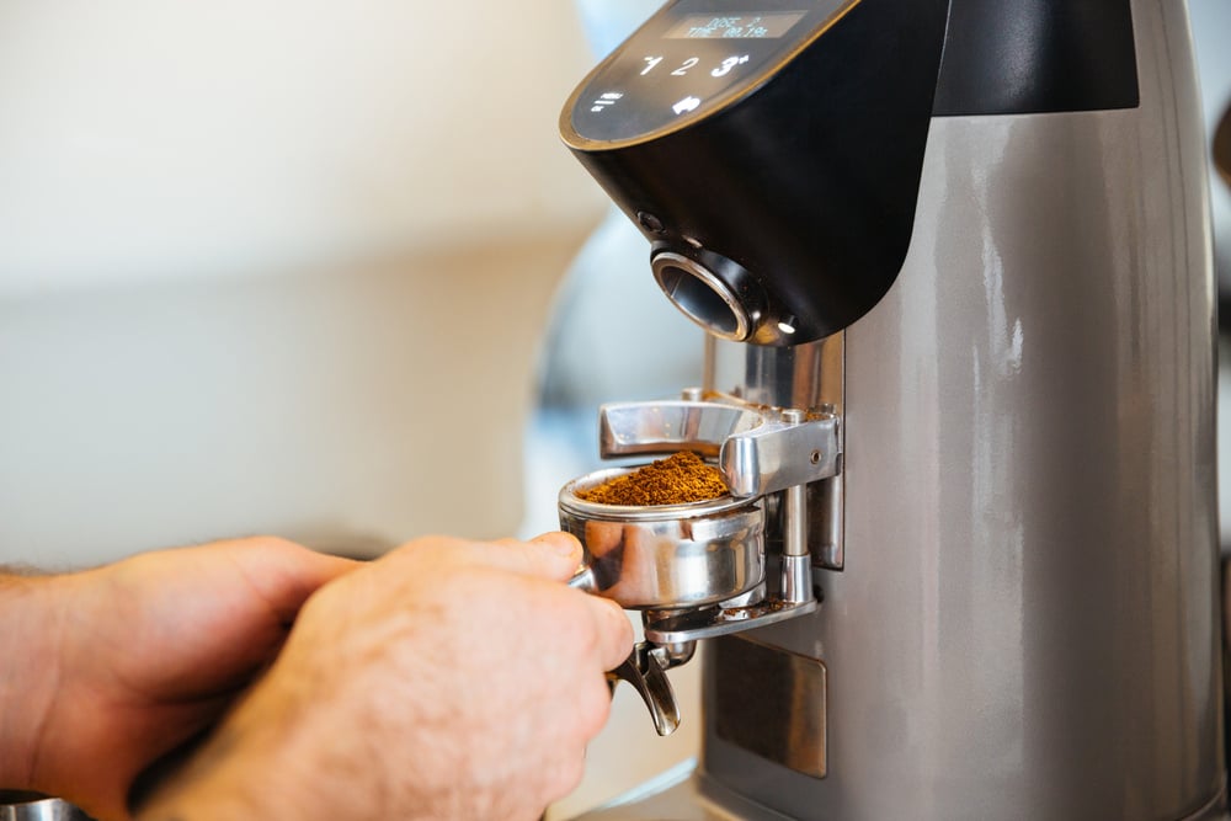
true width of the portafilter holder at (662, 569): 6.5 centimeters
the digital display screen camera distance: 64.3 centimeters
